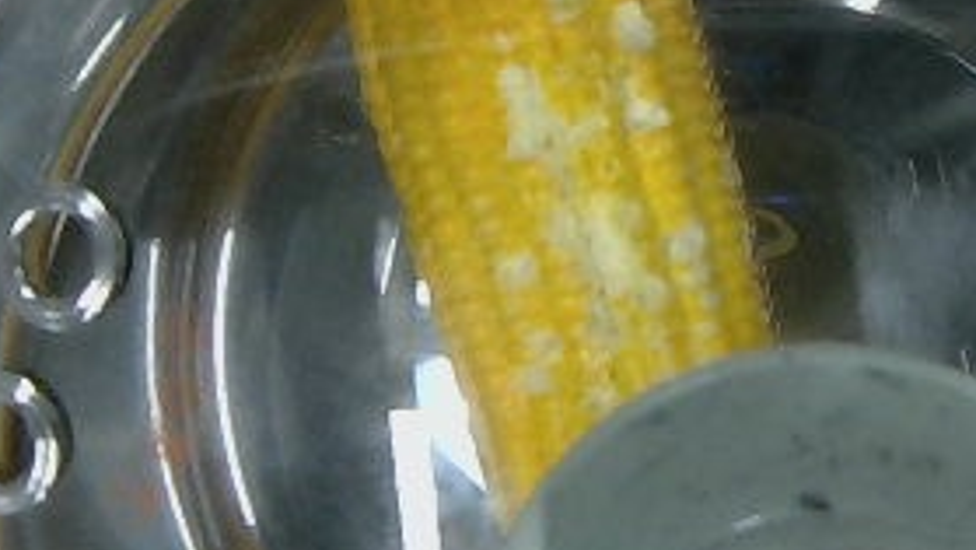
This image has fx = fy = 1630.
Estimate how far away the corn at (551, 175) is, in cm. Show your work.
True size ≈ 4.9 cm
Endpoints: (404, 223), (720, 120)
Apparent size = √((720 - 404)² + (223 - 120)²) = 332 px
Depth = focal length · true size / apparent size = 1630 · 4.9 / 332 = 24.1 cm
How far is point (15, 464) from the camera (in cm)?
20.9
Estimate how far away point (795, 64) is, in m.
0.256
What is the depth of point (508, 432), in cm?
23.9
